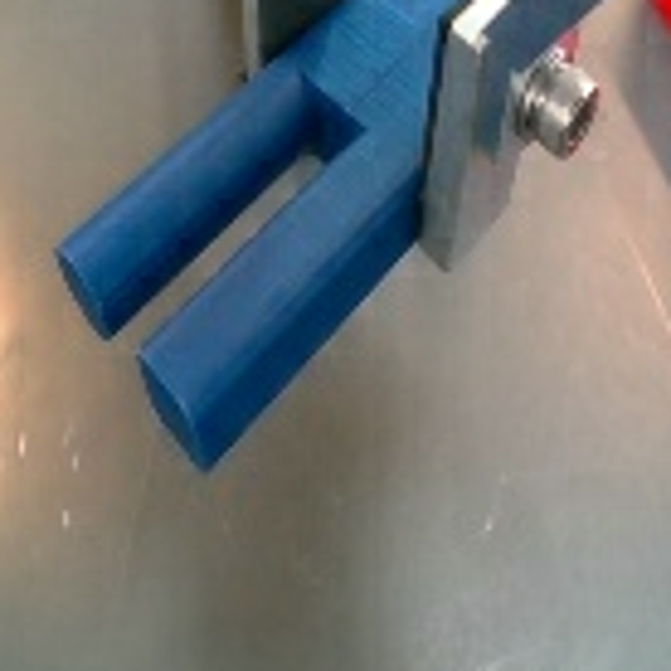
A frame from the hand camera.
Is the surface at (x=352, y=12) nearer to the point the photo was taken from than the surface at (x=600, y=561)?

Yes.

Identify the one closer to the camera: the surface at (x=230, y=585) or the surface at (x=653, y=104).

The surface at (x=230, y=585).

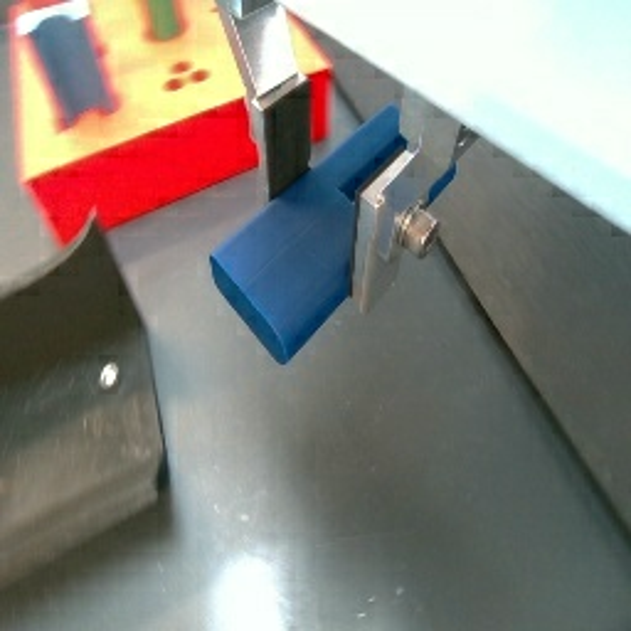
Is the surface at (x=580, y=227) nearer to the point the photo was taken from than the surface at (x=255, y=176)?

Yes.

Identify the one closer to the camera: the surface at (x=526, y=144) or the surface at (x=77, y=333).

The surface at (x=526, y=144).

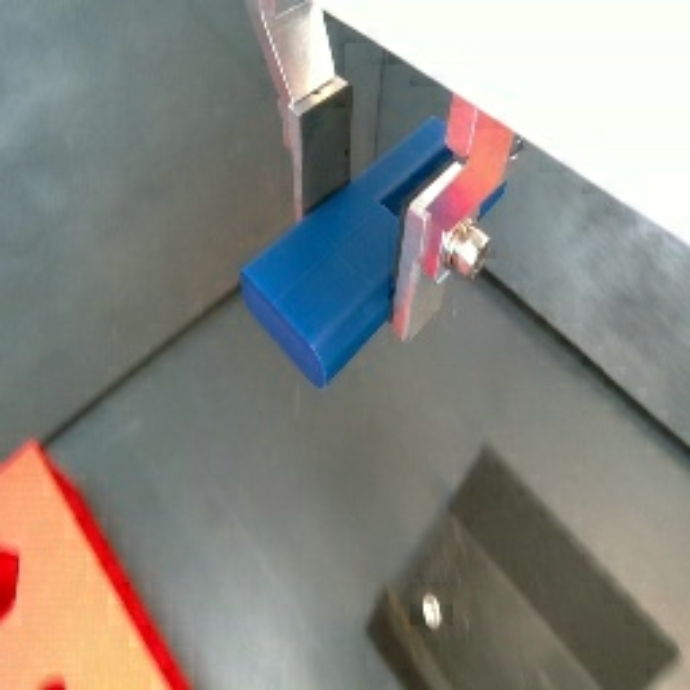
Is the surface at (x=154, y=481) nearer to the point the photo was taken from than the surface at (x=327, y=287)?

No.

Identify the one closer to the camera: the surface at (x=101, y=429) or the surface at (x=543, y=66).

The surface at (x=543, y=66).

